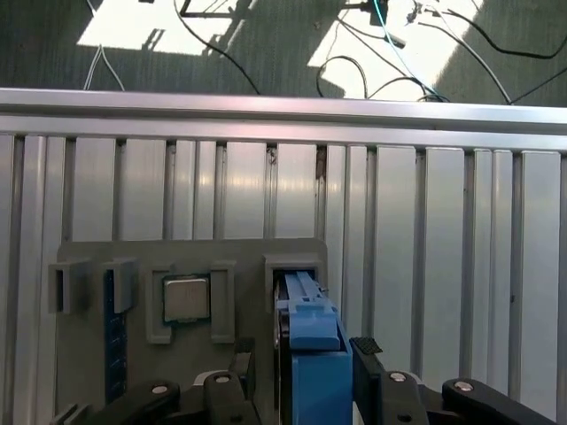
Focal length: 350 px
To fit around the square silver chip, the fingers should spread 1.3 inches.
Of the grey holder and the disk, the lower depth value goes to the disk.
